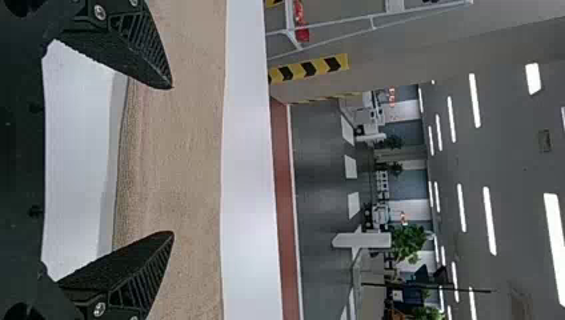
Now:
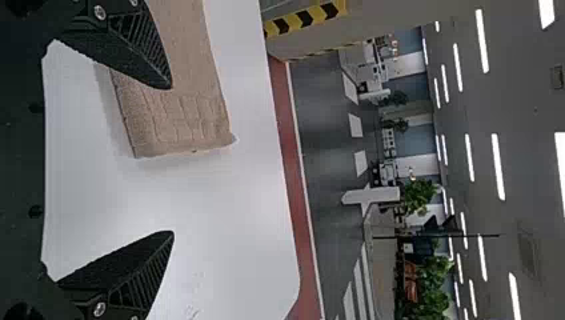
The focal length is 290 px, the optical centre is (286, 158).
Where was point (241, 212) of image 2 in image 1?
[233, 292]
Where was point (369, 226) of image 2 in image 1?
[359, 270]
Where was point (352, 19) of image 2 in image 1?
[353, 73]
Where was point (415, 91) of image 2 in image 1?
[409, 136]
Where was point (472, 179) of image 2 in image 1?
[463, 229]
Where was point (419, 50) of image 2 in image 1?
[414, 98]
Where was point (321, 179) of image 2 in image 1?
[313, 219]
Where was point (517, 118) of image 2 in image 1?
[508, 174]
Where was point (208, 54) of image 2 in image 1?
[217, 140]
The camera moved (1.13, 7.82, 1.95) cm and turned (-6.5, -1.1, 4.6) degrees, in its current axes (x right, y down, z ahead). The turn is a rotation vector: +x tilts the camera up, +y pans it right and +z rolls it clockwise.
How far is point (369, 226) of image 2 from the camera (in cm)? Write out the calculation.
In image 1: (359, 270)
Lens distortion: small
Without the rotation = (359, 270) rotated by (6.5, 1.1, -4.6) degrees = (369, 228)
Parallax in y = 228 - 226 = 2 px, too small to triangulate
Depth ≈ 641.4 cm
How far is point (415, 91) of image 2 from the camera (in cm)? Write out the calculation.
In image 1: (409, 136)
Lens distortion: small
Without the rotation = (409, 136) rotated by (6.5, 1.1, -4.6) degrees = (414, 92)
Parallax in x = 414 - 415 = -1 px, too small to triangulate
Depth ≈ 1275.6 cm
